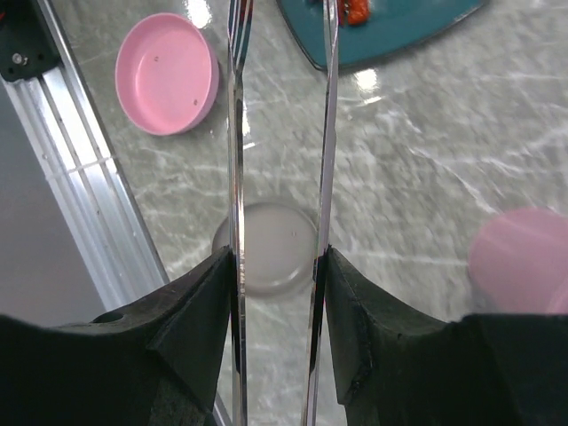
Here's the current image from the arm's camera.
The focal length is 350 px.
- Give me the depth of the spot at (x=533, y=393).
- about 3.0 cm
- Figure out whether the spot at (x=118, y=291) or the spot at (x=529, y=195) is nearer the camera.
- the spot at (x=529, y=195)
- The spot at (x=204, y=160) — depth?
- about 37.6 cm
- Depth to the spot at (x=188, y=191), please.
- about 38.6 cm
